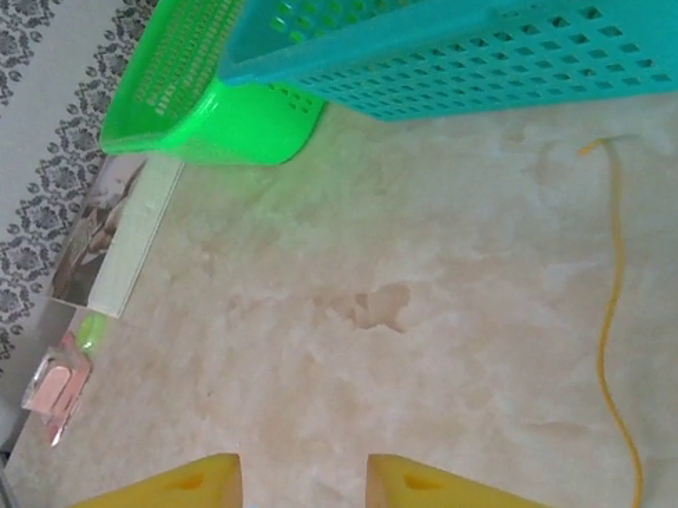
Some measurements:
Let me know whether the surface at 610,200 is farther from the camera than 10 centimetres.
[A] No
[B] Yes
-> B
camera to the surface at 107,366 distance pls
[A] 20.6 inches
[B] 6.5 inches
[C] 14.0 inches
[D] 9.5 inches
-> A
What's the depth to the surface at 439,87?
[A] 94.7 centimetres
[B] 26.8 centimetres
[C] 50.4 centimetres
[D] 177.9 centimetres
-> B
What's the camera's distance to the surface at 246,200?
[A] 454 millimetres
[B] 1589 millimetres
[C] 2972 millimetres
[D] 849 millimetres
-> A
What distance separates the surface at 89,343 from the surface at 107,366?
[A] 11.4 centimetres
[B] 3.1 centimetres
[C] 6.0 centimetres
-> C
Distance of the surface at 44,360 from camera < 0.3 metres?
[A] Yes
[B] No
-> B
